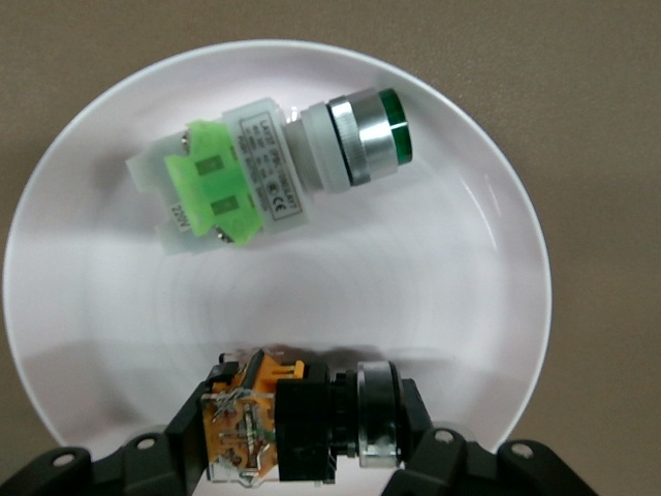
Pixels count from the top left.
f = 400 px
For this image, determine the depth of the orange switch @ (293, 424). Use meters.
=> 0.125m.
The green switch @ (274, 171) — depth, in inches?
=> 4.4in.
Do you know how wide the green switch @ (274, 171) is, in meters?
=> 0.036m.
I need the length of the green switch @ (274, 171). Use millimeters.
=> 76mm.
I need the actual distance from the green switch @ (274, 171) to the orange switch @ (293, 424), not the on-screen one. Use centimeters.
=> 7.8cm.
